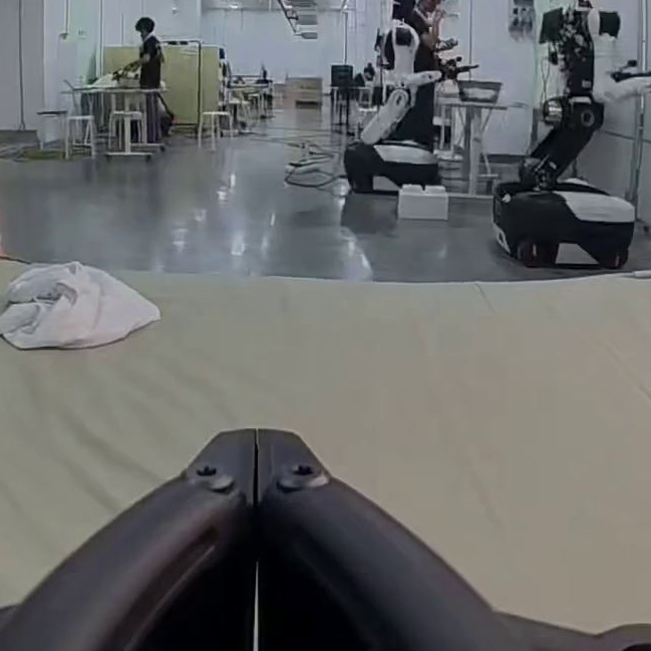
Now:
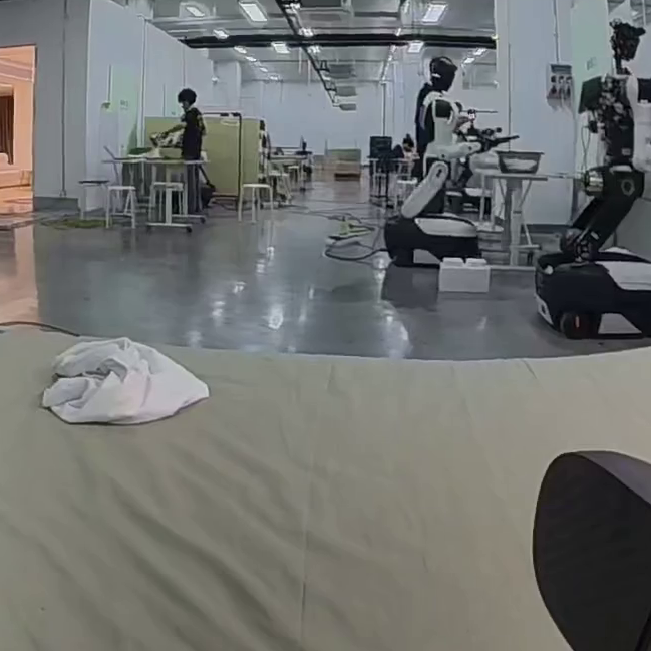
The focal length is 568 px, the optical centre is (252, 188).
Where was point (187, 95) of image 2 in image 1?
[145, 24]
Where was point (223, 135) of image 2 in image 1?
[182, 64]
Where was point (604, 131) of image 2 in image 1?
[564, 63]
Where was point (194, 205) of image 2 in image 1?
[153, 133]
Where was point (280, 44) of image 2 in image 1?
out of view
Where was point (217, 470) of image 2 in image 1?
[166, 391]
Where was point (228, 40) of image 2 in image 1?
out of view
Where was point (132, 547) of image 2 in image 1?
[81, 469]
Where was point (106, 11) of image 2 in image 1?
out of view
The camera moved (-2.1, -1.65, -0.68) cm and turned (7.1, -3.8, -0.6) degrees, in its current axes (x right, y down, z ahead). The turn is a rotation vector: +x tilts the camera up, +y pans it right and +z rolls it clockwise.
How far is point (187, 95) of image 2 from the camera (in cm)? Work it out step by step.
Match in image 1: (145, 24)
Lens distortion: too large to triangulate
Depth ≈ 709.0 cm
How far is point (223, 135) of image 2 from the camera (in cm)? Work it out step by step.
Match in image 1: (182, 64)
Lens distortion: small
Without the rotation = (182, 64) rotated by (-7.1, 3.8, 0.6) degrees = (222, 136)
Disparity in x = 222 − 223 = -1 px, too small to triangulate
Depth ≈ 706.7 cm
